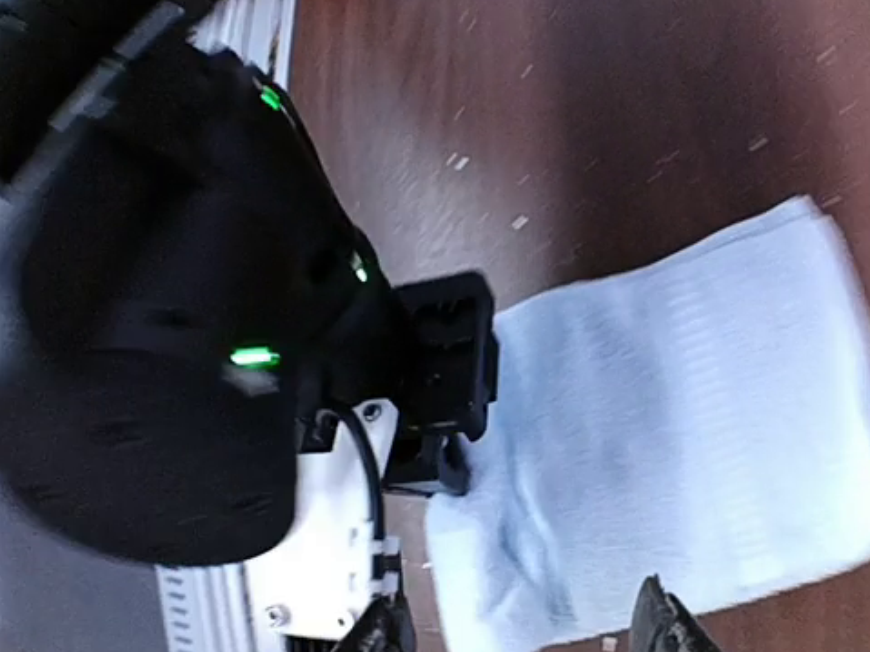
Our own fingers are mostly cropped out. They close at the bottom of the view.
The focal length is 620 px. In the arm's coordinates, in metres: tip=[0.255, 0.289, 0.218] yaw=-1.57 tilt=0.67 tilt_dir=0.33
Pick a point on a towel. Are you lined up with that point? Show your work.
Towel: at (692, 425)
Where the gripper would land, going straight down: (626, 494)
Error right in the image ≈ 0.033 m
Error up in the image ≈ 0.032 m
Image right, in the arm's axes = (cos(yaw), sin(yaw)) = (cos(-1.57), sin(-1.57)) = (0.001, -1.000)
Image up, in the arm's axes = (-sin(yaw), cos(yaw)) = (1.000, 0.001)
Move = error right × image right + error up × image up = 0.033 × (0.001, -1.000) + 0.032 × (1.000, 0.001) = (0.032, -0.033) m
New position = tip + move = (0.255, 0.289) + (0.032, -0.033) = (0.287, 0.256) m
Length of the move = √(0.032² + (-0.033)²) = 0.046 m
Lined up (within 0.02 m)? 0.046 ≥ 0.02, so no
